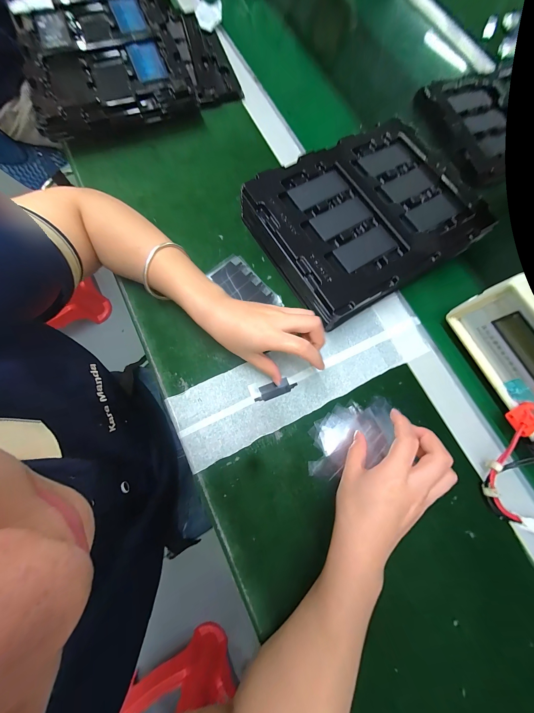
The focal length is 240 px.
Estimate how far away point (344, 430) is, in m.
0.276
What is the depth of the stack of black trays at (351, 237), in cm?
32.8
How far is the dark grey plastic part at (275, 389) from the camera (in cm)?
29.7
